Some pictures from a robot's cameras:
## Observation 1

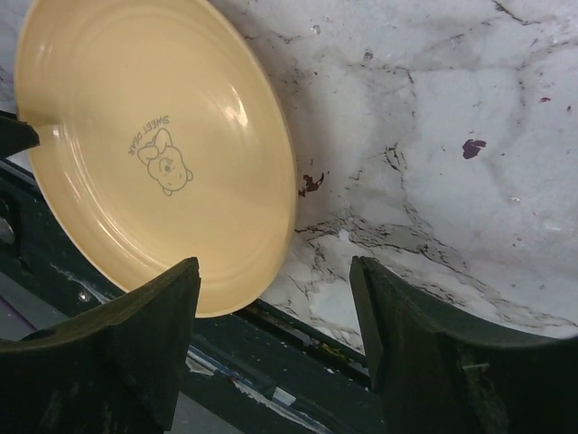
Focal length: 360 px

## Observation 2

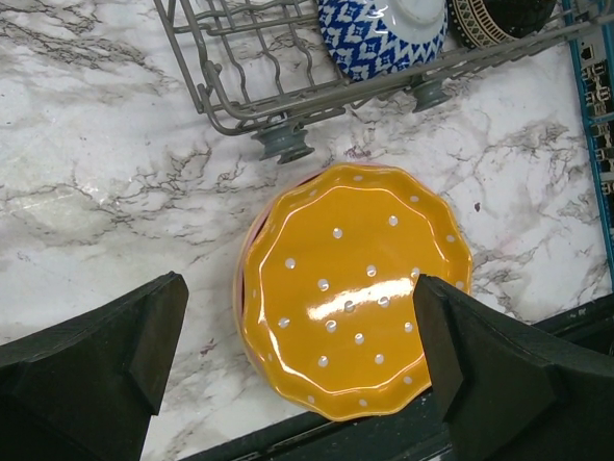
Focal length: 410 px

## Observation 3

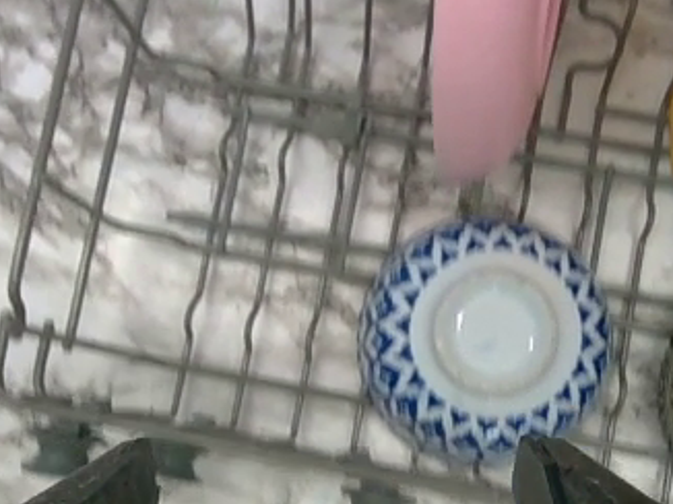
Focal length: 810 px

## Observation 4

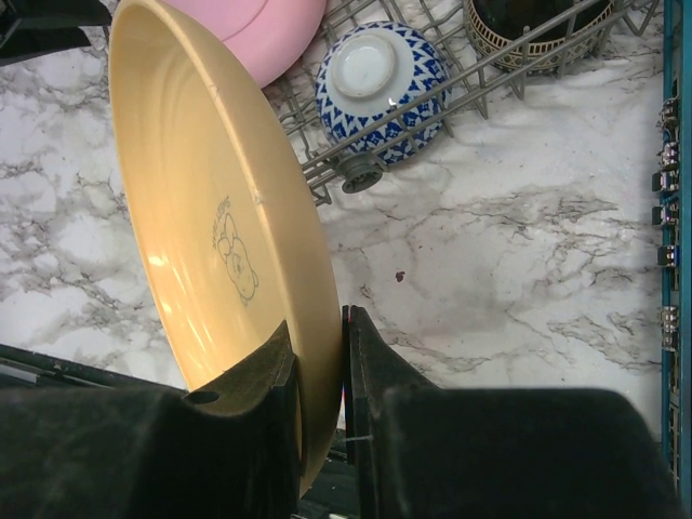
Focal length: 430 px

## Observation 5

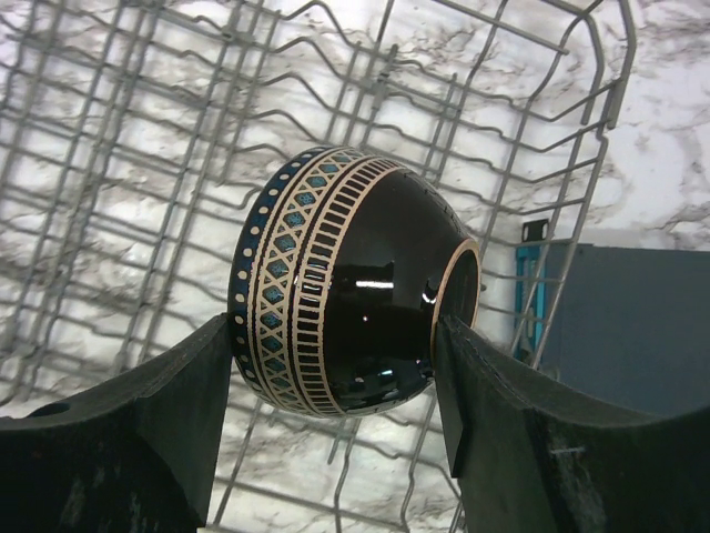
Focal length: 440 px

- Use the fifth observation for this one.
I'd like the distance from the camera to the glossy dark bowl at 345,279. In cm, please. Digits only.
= 12.4
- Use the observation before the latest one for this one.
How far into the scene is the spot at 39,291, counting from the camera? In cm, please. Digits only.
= 51.6
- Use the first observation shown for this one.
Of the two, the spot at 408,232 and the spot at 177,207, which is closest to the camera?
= spot at 408,232
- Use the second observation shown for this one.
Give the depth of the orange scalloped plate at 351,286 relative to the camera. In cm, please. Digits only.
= 32.2
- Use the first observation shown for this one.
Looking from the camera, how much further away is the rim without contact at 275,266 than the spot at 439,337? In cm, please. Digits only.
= 11.6
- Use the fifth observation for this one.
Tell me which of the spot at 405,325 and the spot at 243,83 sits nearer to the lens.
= spot at 405,325
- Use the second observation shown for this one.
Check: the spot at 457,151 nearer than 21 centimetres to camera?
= nope
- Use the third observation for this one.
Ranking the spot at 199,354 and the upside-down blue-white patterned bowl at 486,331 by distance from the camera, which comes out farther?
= spot at 199,354
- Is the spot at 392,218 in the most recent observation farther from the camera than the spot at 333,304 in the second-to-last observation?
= yep
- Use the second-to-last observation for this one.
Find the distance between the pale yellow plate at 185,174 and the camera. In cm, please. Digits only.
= 21.1
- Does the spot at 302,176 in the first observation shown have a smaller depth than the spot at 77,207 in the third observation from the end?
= yep
